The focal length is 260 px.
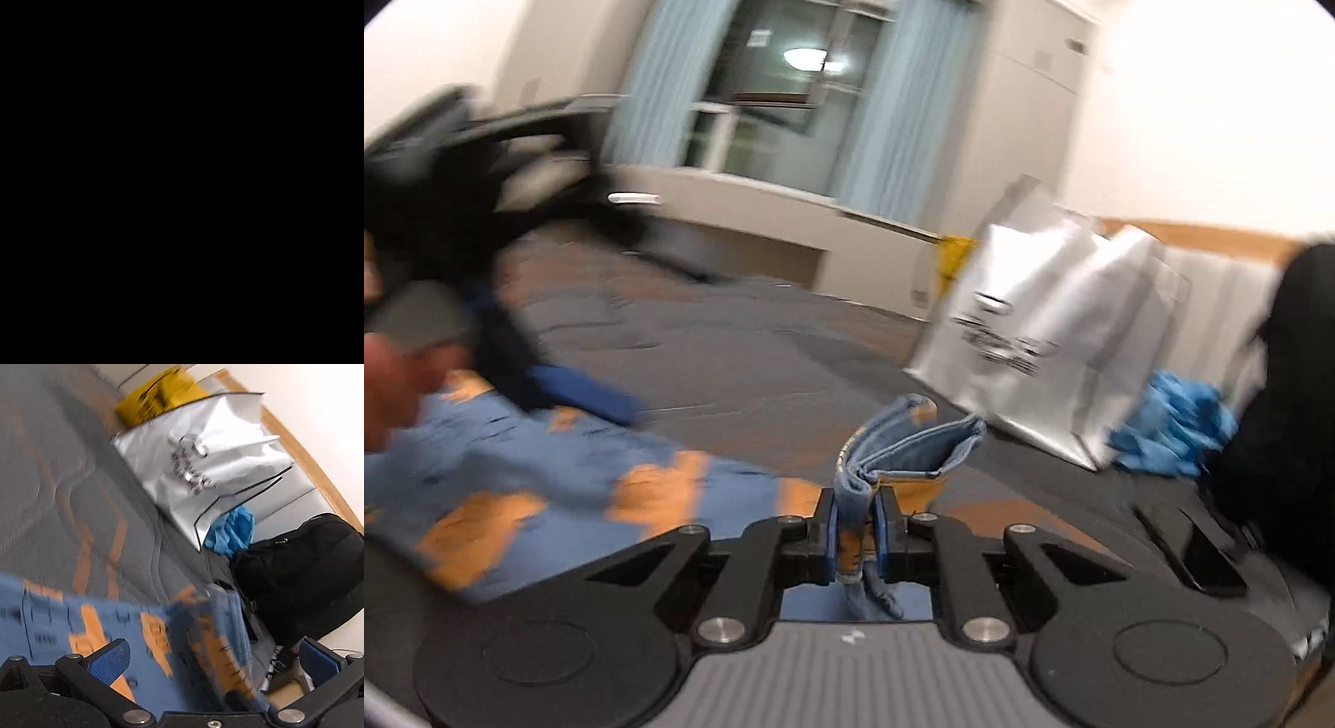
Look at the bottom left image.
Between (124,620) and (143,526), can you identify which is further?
(143,526)

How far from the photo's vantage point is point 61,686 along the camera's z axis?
7.8 centimetres

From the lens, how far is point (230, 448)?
514 millimetres

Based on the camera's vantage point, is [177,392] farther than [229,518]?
No

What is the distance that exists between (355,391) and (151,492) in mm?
1498

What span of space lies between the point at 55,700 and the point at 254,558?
759mm

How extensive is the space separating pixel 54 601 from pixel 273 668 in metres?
0.614

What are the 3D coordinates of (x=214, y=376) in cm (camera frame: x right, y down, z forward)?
(16.2, -106.0, 138.3)

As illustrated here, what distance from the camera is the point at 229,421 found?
1.746 feet

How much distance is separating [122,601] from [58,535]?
0.306 feet

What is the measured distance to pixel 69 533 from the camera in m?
0.252

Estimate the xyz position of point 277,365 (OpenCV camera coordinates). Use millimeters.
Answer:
(586, -1262, 1407)

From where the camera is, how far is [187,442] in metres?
0.509

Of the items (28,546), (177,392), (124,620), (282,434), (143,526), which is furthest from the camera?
(282,434)

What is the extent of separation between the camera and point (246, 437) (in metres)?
0.529

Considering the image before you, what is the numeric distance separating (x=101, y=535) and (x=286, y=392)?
1554 millimetres

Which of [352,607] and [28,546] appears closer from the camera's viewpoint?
[28,546]

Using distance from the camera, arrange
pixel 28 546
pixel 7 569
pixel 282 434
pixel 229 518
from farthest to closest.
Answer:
1. pixel 282 434
2. pixel 229 518
3. pixel 28 546
4. pixel 7 569

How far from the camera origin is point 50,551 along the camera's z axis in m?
0.212

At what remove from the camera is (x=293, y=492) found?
1.083 m

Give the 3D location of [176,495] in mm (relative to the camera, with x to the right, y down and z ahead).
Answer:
(-13, -105, 540)

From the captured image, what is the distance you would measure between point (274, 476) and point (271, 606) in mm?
353

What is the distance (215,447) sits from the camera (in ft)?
1.667
